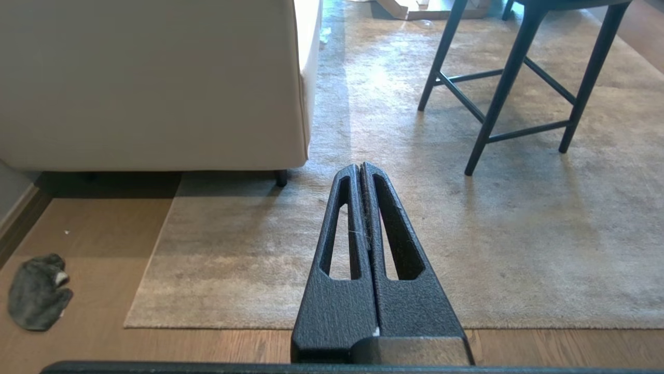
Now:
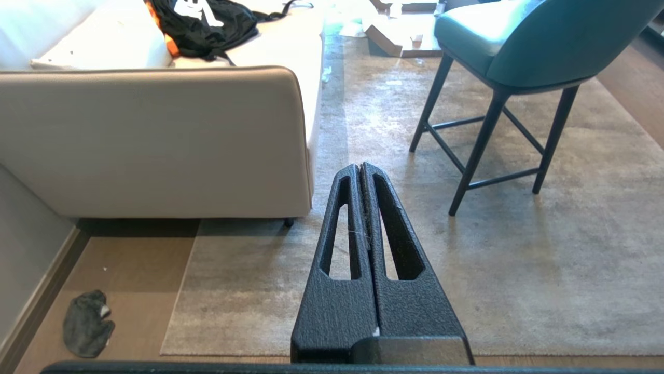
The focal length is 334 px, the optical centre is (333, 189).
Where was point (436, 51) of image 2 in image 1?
[444, 12]
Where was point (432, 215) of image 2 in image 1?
[446, 175]
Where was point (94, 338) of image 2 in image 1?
[45, 308]
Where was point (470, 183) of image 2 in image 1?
[490, 134]
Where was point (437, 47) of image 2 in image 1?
[445, 8]
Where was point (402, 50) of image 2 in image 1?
[408, 11]
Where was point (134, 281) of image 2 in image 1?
[100, 245]
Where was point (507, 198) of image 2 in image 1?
[531, 157]
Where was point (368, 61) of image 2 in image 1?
[371, 24]
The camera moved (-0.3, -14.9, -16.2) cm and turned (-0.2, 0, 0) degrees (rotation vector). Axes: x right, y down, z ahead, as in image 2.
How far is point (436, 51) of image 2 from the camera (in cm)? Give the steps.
Same point in image 1: (444, 12)
Lens distortion: small
With the camera's turn undone = (444, 12) rotated by (0.2, 0, 0) degrees = (444, 11)
Parallax in y = 11 − 51 = -40 px
Pixels from centre = 11 − 189 = -178 px
Depth = (focal length × move down − pixels from centre × move ahead) ÷ parallax = (334 × (-14.9) − (-178) × (-16.2)) ÷ (-40) = (-4976.6 − 2883.6) ÷ (-40) = -7860.2 ÷ (-40) = 196.5 cm
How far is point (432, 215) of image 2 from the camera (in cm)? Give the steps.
Same point in image 1: (446, 175)
Lens distortion: small
With the camera's turn undone = (446, 175) rotated by (0.2, 0, 0) degrees = (446, 174)
Parallax in y = 174 − 215 = -41 px
Pixels from centre = 174 − 189 = -15 px
Depth = (focal length × move down − pixels from centre × move ahead) ÷ parallax = (334 × (-14.9) − (-15) × (-16.2)) ÷ (-41) = (-4976.6 − 243) ÷ (-41) = -5219.6 ÷ (-41) = 127.3 cm
